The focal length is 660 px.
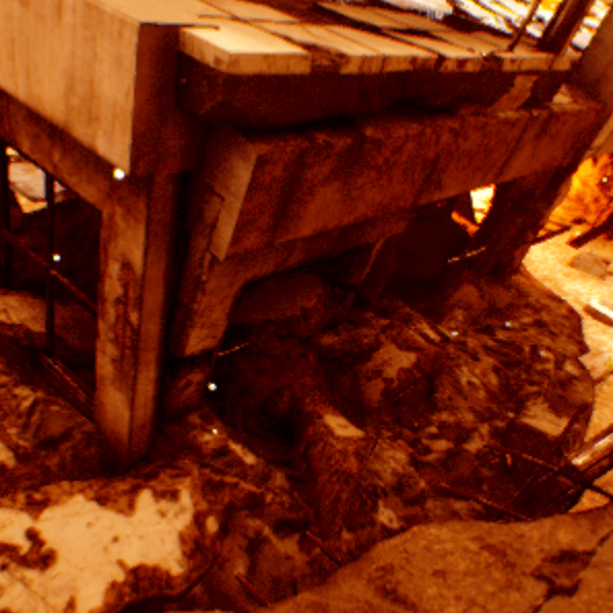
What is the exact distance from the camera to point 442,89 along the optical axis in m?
4.26

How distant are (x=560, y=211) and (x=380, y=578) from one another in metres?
10.3

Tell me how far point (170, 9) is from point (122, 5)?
25 centimetres

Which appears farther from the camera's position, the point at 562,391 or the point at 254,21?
the point at 562,391

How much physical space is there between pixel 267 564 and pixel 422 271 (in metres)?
4.44

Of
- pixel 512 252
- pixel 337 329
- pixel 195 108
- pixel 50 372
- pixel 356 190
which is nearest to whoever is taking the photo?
pixel 195 108

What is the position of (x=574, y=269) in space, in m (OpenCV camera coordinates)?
(4.16, -0.54, 10.00)

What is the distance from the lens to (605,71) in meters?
6.51

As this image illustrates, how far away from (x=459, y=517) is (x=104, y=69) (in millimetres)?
3819

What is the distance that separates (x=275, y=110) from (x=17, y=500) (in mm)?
2631

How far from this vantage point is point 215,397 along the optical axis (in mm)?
5066

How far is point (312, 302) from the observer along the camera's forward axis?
5.02 meters

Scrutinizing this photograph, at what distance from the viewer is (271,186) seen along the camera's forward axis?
3508 mm

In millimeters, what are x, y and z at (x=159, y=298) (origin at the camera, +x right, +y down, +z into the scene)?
(-812, -31, 3793)

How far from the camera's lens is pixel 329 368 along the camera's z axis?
5.59 metres

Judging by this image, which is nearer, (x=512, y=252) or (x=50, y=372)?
(x=50, y=372)

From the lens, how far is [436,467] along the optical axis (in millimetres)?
5257

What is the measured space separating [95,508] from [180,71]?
2.54 m

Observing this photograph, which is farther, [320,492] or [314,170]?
[320,492]

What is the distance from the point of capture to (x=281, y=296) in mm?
5016

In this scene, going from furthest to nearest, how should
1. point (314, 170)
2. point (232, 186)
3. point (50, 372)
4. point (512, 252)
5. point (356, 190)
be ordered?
point (512, 252)
point (50, 372)
point (356, 190)
point (314, 170)
point (232, 186)

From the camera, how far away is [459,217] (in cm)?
973

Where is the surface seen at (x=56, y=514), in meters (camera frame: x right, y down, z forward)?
(-1.45, 1.23, 3.88)
